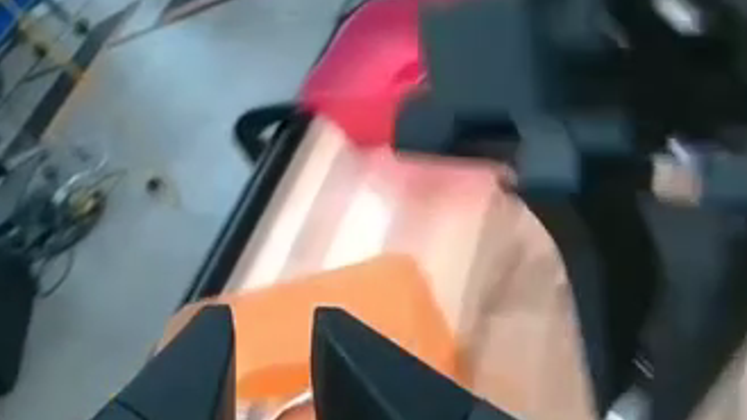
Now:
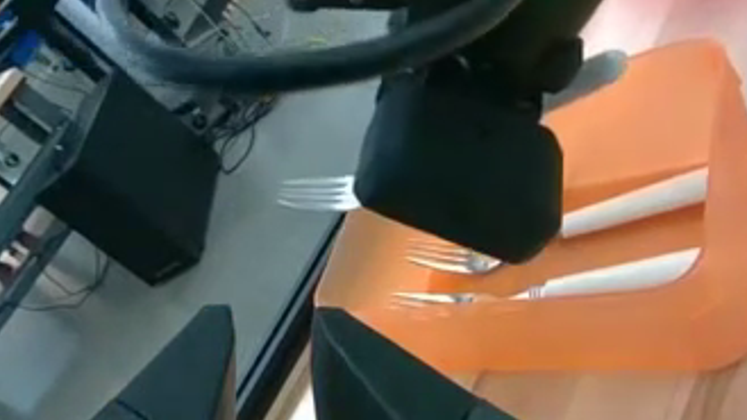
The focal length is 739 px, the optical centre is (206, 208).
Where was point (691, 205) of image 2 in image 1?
hidden
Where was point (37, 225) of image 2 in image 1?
out of view
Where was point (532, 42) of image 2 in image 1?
moved
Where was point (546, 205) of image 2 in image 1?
moved
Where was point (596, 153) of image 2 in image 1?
hidden
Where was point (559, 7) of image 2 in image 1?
moved
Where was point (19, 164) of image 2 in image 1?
out of view
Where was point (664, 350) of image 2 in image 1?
out of view
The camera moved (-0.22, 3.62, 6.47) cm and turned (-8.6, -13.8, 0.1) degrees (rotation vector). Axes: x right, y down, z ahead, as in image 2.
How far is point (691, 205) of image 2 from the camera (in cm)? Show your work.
Match in image 1: hidden, so can't triangulate
Depth ≈ 33.2 cm
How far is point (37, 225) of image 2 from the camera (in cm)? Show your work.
Match in image 1: out of view, so can't triangulate
Depth ≈ 325.6 cm
